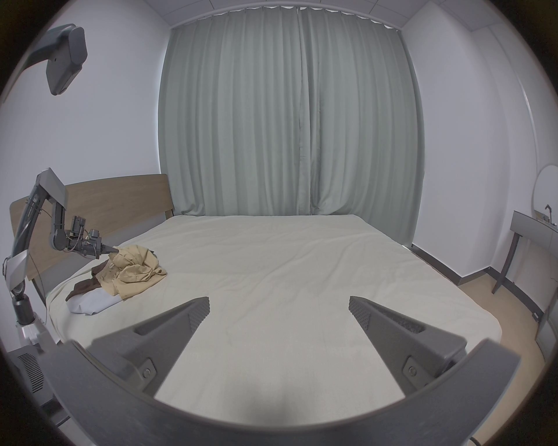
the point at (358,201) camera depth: 1.406 m.
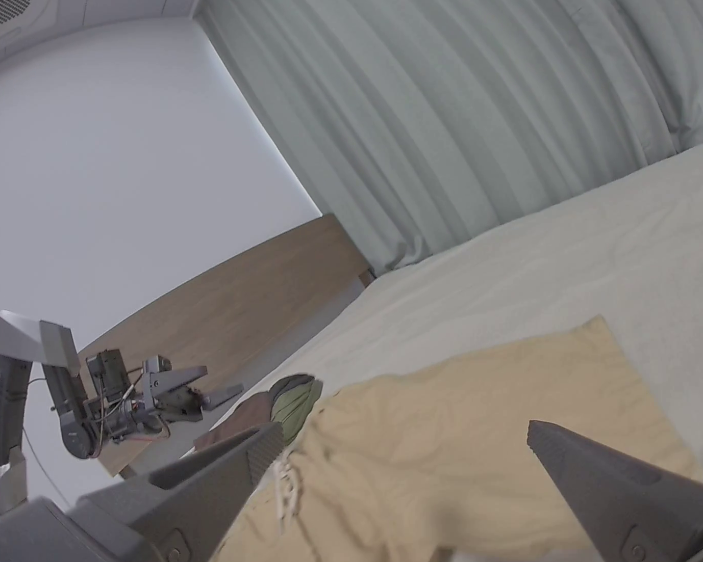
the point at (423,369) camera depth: 0.388 m.
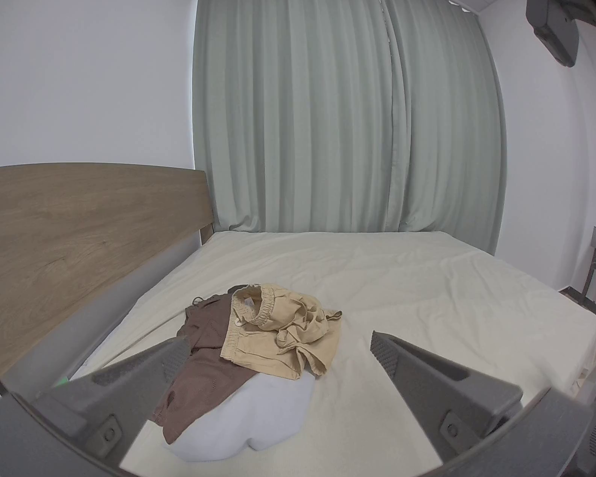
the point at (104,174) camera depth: 0.425 m.
